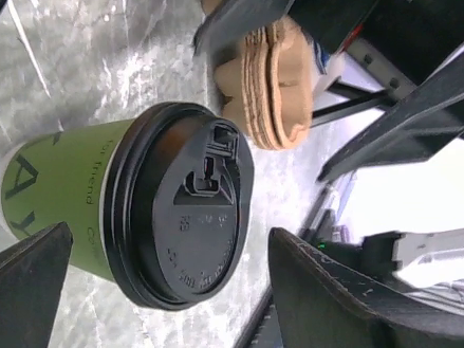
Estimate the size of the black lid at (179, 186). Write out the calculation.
Physical span ≈ 8.4 cm
Edges: (165, 308), (189, 104)
Apparent span = √((189 − 165)² + (308 − 104)²) = 205 px
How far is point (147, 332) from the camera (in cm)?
33.6
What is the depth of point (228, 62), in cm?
38.9
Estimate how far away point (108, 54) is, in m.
0.28
